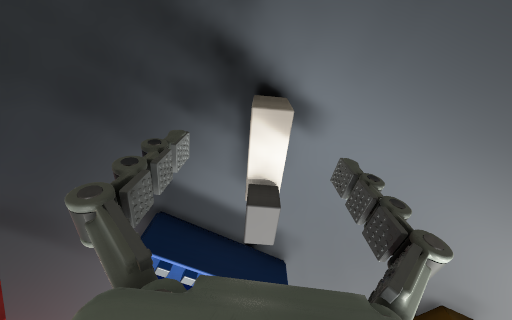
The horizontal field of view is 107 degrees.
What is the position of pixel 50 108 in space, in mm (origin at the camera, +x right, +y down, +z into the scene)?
(-225, -56, 207)

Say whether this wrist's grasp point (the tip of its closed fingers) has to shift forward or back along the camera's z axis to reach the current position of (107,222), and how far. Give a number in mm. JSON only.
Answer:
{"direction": "back", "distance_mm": 85}

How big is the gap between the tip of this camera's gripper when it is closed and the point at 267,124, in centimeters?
2.9

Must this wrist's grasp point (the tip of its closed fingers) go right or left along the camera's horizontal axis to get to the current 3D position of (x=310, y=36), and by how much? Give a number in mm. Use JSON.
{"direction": "right", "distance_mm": 42}

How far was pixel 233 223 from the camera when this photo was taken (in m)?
0.287

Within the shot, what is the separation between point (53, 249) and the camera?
0.331 meters

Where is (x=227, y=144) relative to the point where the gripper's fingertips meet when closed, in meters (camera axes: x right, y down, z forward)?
(-0.040, -0.016, 0.073)

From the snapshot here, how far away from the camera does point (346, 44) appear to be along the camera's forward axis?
0.171m

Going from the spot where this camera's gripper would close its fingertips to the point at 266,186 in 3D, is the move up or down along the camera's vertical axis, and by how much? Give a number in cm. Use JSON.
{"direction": "down", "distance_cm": 2.8}

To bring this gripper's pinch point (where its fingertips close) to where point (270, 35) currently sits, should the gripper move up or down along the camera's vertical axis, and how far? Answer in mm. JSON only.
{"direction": "up", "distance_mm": 109}

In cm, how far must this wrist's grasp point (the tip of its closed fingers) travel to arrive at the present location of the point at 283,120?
3.5

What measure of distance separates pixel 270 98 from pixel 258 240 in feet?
0.450

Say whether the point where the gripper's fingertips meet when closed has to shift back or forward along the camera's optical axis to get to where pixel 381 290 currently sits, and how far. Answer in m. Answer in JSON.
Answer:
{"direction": "back", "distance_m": 0.084}

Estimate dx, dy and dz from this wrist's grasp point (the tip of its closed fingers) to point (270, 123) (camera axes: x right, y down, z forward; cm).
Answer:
(0.6, -2.8, 0.8)

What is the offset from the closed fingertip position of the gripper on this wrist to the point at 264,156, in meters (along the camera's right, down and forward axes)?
(0.002, -0.001, 0.023)

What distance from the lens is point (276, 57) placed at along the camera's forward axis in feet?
0.582

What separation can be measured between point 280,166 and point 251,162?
0.027 m

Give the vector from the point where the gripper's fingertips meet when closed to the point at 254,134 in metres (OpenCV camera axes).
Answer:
(-0.008, -0.020, 0.013)

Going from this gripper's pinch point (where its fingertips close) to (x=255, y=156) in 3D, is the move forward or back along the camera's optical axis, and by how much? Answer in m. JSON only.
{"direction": "forward", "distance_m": 0.023}

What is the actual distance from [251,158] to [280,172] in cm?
3.1
